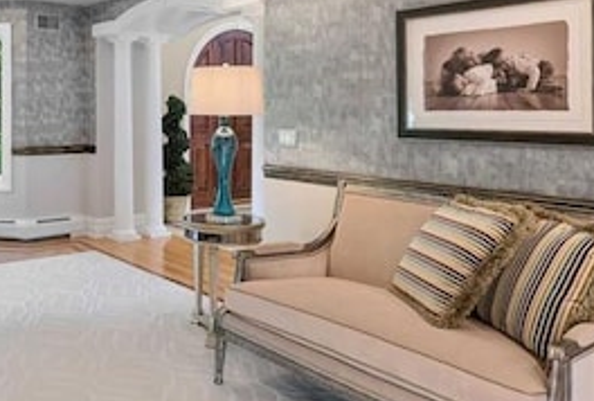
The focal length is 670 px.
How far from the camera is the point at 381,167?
13.8ft

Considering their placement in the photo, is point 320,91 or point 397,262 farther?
point 320,91

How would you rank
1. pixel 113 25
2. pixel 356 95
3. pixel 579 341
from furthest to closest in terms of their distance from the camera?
pixel 113 25
pixel 356 95
pixel 579 341

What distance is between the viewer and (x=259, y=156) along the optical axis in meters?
5.08

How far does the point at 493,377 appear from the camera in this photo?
2494 mm

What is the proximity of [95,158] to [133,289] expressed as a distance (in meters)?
2.32

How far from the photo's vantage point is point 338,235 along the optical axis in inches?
148

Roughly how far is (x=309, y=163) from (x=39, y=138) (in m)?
3.28

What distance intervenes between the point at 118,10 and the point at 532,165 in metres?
4.20

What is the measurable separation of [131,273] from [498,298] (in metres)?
3.26

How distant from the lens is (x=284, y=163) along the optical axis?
478 cm

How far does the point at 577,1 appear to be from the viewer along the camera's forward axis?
10.8 feet

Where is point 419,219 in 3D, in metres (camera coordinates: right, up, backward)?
(0.54, -0.07, -3.48)

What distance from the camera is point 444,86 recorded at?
12.5 feet

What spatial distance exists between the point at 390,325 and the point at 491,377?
1.46 feet

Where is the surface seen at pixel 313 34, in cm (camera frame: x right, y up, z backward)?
(10, 109, -446)

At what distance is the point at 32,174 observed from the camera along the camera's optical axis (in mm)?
6496

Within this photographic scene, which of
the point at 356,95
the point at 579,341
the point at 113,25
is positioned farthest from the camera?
the point at 113,25

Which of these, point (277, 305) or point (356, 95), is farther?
point (356, 95)

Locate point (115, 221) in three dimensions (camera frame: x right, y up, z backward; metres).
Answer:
(-1.87, -0.23, -6.85)

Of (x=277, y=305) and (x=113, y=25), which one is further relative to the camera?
(x=113, y=25)

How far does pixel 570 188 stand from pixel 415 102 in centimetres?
87

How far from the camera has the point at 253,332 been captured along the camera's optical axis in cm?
330
